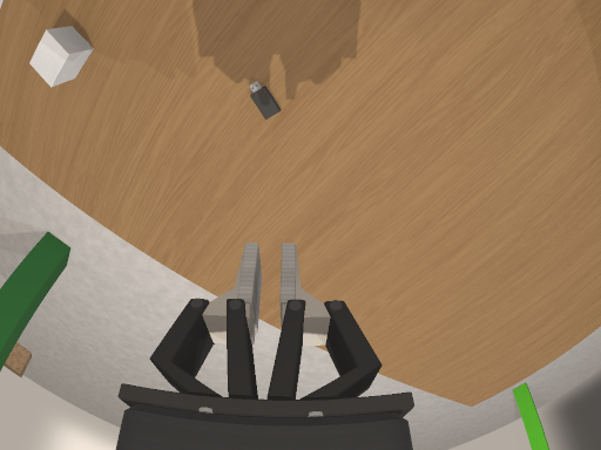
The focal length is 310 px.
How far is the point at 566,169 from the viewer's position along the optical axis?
0.247 metres

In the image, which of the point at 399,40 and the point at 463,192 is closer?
the point at 399,40

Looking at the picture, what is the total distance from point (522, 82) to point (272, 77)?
21.7cm

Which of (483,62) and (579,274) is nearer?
(483,62)

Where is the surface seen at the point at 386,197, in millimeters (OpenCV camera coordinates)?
(79, -25, 277)

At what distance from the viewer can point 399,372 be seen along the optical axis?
46.9cm

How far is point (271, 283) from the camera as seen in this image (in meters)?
0.343

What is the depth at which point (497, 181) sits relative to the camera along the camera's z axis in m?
0.262

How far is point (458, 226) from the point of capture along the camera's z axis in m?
0.294

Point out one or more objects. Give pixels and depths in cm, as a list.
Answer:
- plug (264,100): 22.2 cm
- block (60,55): 16.5 cm

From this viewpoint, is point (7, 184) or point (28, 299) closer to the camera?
point (28, 299)

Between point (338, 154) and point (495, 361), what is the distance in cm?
51.4

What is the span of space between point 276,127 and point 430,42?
14.1 cm

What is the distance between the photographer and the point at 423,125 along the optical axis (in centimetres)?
23.6

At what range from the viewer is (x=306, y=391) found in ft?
6.020

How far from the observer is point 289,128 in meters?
0.242

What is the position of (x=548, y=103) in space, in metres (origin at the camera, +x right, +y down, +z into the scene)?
(0.233, -0.114, 0.211)

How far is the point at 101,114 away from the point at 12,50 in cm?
14.1
